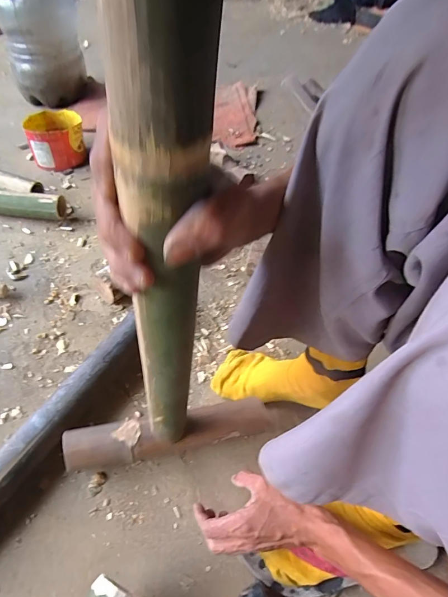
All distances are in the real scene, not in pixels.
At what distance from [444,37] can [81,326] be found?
582mm

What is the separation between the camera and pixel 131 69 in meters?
0.138

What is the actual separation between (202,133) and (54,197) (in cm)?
68.9

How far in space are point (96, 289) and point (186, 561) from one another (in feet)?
1.540

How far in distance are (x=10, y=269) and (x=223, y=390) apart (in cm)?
49.0

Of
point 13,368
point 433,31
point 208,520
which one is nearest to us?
point 433,31

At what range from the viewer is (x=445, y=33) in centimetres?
18.4

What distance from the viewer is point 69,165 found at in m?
0.907

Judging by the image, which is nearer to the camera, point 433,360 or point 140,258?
point 433,360

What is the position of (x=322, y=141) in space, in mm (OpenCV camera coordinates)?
(55, -95, 247)

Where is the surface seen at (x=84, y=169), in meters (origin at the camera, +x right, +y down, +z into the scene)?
(-0.382, -0.333, 0.913)

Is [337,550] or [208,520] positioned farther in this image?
[208,520]

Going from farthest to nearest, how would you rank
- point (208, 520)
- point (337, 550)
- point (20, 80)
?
1. point (20, 80)
2. point (208, 520)
3. point (337, 550)

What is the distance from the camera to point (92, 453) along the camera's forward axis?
41.7 centimetres

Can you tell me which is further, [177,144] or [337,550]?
[337,550]

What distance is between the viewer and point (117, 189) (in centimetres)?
18.0

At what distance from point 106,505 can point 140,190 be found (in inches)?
17.42

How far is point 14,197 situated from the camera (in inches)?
28.49

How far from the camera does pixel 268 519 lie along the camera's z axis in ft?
1.195

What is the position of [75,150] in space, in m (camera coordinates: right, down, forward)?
(-0.398, -0.378, 0.899)

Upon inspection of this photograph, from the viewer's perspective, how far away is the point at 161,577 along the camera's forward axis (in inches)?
15.70

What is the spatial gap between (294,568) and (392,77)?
18.71 inches

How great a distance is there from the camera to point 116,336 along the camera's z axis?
54.1 cm
